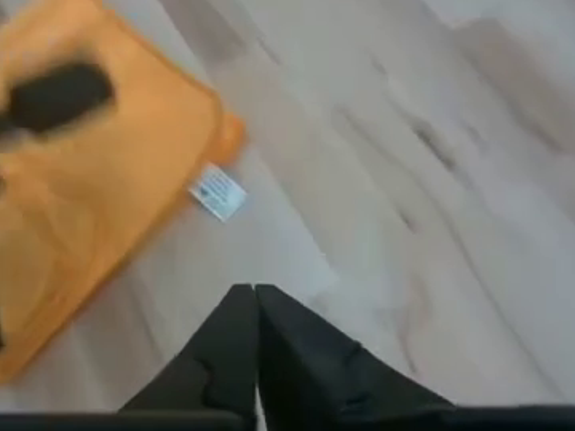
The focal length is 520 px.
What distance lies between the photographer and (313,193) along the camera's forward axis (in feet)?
0.933

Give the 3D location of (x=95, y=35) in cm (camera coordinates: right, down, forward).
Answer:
(-12.8, -12.0, 32.8)

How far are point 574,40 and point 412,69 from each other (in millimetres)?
87

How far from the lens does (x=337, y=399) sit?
0.206ft

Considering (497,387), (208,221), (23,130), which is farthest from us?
(208,221)

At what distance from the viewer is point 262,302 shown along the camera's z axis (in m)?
0.094

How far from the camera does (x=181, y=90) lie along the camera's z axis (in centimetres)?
31.1

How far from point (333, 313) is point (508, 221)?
99mm

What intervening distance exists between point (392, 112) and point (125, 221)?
0.161m

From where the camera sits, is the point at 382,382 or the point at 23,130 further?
the point at 23,130

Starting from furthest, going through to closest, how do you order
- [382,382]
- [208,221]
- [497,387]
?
[208,221], [497,387], [382,382]

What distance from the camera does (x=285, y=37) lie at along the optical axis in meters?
0.322

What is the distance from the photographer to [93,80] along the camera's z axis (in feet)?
0.722

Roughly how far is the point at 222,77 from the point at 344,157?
0.090 m

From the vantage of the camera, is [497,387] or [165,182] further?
[165,182]

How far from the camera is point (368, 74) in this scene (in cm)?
31.1

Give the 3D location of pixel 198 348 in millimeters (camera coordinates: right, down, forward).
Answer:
(-13, 19, 73)

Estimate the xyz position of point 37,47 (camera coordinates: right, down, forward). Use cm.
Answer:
(-16.8, -11.4, 32.7)

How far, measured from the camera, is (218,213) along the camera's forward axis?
0.282m

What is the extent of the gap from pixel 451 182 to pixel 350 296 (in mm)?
80

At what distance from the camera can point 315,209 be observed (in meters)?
0.281

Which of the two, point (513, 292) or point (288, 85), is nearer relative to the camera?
point (513, 292)

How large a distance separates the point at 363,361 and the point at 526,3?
315 millimetres
